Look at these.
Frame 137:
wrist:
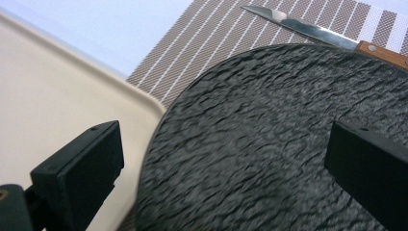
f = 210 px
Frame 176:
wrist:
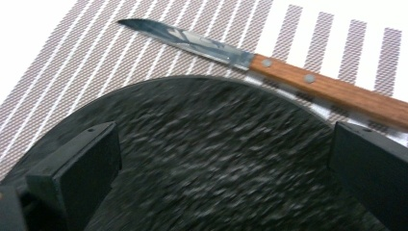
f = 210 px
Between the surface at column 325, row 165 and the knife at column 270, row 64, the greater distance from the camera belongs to the knife at column 270, row 64.
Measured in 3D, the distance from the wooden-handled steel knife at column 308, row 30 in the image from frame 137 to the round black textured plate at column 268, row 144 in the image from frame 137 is 0.121 meters.
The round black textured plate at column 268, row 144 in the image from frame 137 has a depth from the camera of 0.137 meters.
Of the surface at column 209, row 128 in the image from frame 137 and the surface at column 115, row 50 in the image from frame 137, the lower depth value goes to the surface at column 209, row 128 in the image from frame 137.
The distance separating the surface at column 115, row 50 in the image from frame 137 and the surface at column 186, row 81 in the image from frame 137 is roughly 0.073 meters.
